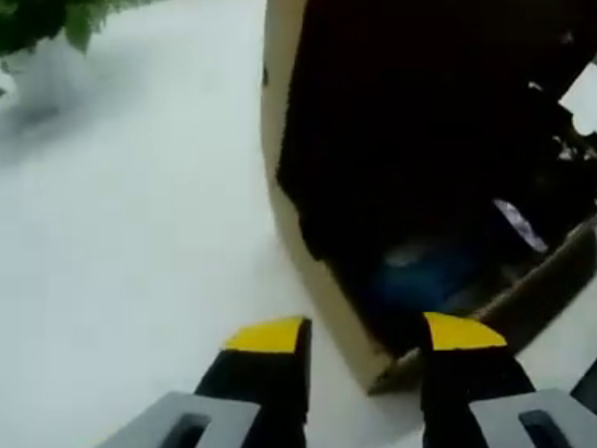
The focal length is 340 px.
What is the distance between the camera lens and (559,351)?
192 millimetres

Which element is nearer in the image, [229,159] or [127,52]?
[229,159]

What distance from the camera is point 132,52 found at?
557 mm

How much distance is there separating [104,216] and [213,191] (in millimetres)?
120

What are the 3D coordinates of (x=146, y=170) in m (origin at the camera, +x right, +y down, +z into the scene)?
(-0.168, -0.051, 0.340)

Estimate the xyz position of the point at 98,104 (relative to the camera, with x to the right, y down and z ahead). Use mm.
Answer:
(-321, -164, 436)

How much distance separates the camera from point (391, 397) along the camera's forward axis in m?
0.197

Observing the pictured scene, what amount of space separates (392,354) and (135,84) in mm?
528

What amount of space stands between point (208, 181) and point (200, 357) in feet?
0.564

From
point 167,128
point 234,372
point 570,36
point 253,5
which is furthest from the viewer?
point 253,5

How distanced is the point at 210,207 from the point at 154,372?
156mm

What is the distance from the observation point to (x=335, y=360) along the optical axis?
0.216 metres

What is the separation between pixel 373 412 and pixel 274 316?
0.315 feet

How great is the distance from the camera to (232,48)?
0.529 m

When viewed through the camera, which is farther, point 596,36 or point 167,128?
point 167,128

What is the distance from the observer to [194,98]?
42.6 centimetres

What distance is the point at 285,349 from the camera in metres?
0.098

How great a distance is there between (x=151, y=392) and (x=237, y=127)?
294 millimetres

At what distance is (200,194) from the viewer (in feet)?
1.037

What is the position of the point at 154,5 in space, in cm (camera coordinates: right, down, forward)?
(-47.1, -61.2, 79.3)

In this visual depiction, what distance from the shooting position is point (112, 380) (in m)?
0.206

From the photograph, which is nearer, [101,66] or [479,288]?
[479,288]

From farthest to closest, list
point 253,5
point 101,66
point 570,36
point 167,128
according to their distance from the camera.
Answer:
1. point 253,5
2. point 101,66
3. point 167,128
4. point 570,36
